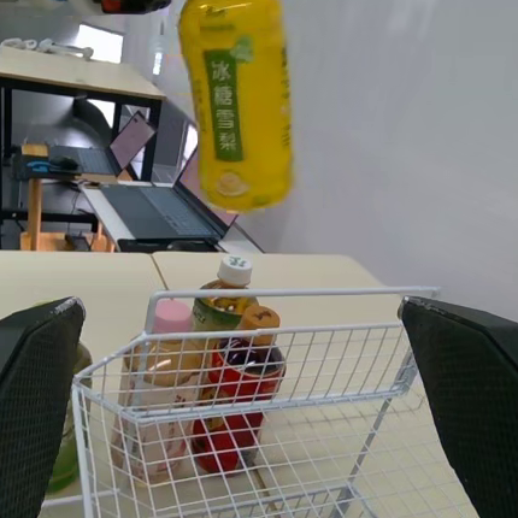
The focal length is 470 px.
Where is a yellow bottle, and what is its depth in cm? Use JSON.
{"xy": [233, 30], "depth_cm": 21.3}
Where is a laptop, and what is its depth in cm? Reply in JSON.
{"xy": [157, 212], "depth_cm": 114.5}
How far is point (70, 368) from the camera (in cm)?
9.3
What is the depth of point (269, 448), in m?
0.433
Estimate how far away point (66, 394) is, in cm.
9.0
